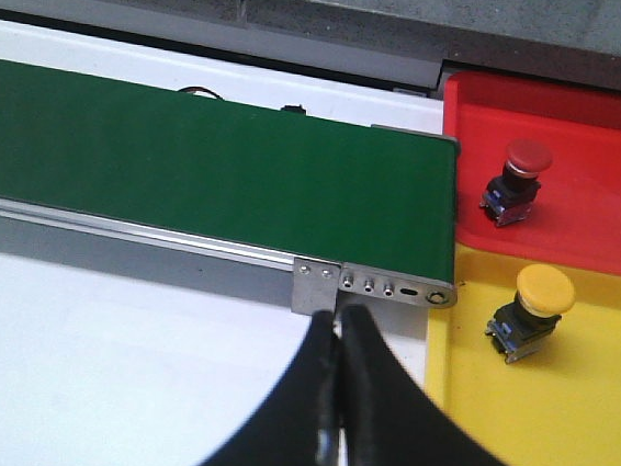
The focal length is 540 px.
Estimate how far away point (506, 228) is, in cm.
49.0
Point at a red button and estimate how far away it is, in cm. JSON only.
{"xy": [528, 155], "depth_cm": 44.6}
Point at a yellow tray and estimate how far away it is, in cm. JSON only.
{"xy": [594, 407], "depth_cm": 38.4}
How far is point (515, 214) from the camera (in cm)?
48.3
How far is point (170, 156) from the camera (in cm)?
42.3
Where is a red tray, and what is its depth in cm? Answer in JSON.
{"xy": [610, 213], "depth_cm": 51.5}
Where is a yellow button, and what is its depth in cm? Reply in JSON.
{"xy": [548, 293], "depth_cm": 35.4}
